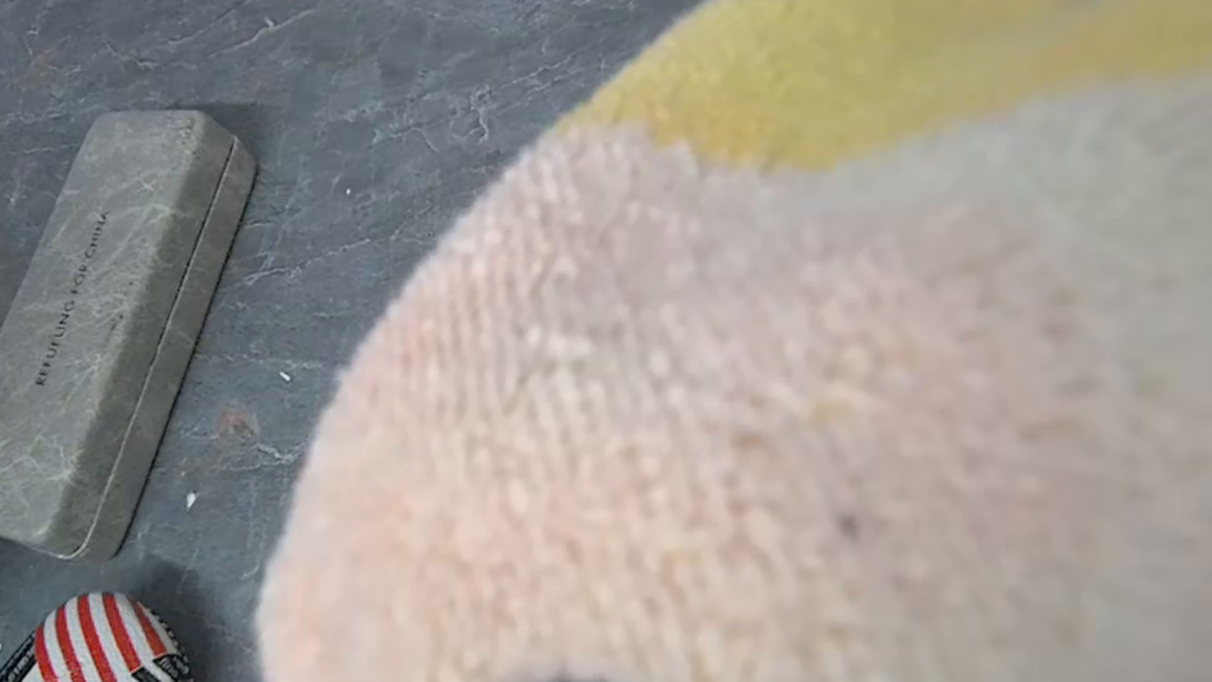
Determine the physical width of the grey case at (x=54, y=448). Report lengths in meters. Probably around 0.073 m.
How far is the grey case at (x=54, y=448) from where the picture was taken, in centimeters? I'd say 31.9 cm.
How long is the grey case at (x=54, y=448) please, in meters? It's about 0.162 m long.
